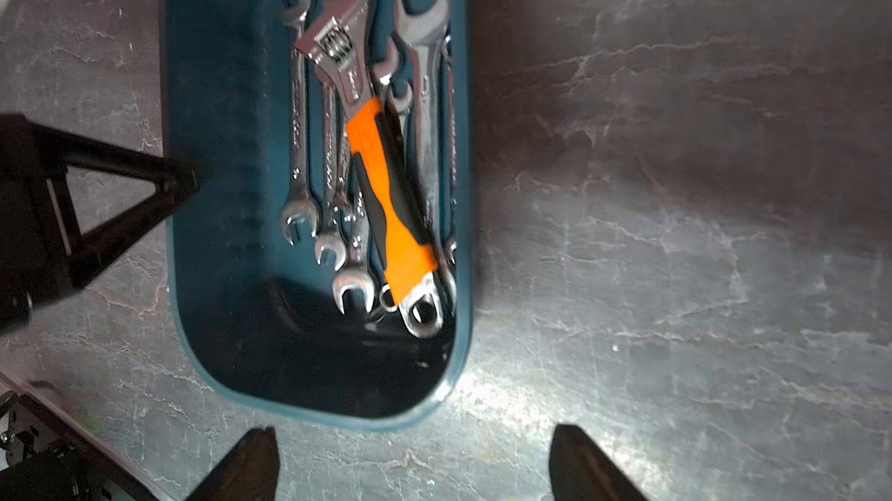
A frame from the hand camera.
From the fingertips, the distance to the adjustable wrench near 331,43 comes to 0.210 meters.
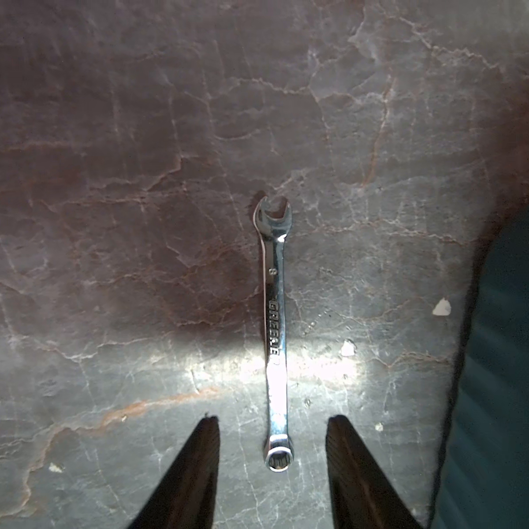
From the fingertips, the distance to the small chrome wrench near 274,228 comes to 0.071 meters.
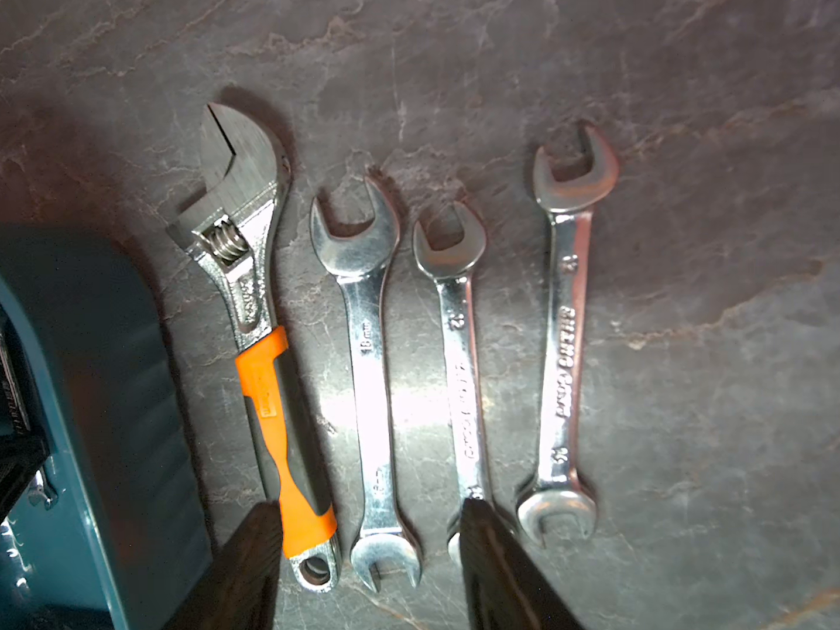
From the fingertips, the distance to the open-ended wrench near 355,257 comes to 0.089 meters.
